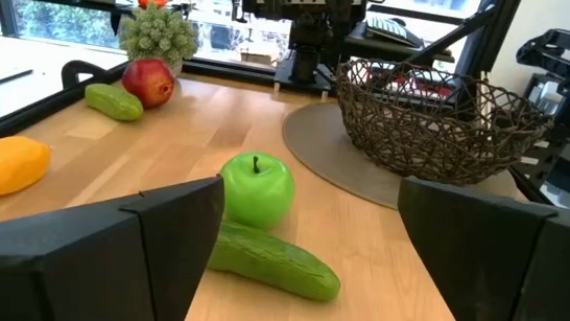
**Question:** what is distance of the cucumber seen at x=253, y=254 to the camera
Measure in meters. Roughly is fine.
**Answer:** 0.28 meters

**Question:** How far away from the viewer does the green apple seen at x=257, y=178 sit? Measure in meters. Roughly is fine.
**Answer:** 0.32 meters

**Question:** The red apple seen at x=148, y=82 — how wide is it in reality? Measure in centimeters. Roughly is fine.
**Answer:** 8 centimeters

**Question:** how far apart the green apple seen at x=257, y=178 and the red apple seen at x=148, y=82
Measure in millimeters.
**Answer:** 311 millimeters

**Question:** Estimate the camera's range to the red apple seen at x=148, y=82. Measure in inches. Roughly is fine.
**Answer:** 21 inches

